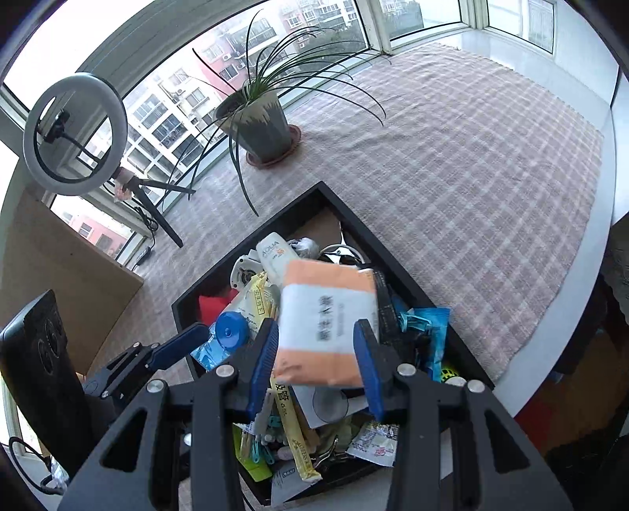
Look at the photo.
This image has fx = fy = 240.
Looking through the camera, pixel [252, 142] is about 0.427 metres away.
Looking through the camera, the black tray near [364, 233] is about 0.339 metres away.
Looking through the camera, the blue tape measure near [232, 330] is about 0.268 metres away.
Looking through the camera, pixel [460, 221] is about 0.334 metres away.
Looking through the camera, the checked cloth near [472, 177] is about 0.348 metres away.
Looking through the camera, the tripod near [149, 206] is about 0.448 metres away.
